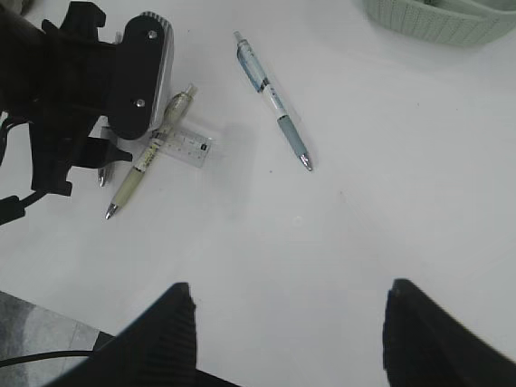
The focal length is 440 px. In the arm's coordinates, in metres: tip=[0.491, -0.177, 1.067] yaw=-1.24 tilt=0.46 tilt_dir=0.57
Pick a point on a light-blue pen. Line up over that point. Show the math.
Light-blue pen: pixel (246, 56)
Spot straight below the gripper: (318, 233)
Error right in the picture ≈ -0.067 m
Error up in the picture ≈ 0.166 m
Picture right, in the arm's axes = (cos(yaw), sin(yaw)) = (cos(-1.24), sin(-1.24)) = (0.325, -0.946)
Picture up, in the arm's axes = (-sin(yaw), cos(yaw)) = (0.946, 0.325)
Move = error right * picture right + error up * picture up = -0.067 * (0.325, -0.946) + 0.166 * (0.946, 0.325) = (0.135, 0.117) m
Goal = tip + move = (0.491, -0.177) + (0.135, 0.117) = (0.626, -0.060) m
Distance to move = sqrt(0.135^2 + 0.117^2) = 0.179 m
Lined up before the move (within 0.02 m)? 0.179 >= 0.02, so no
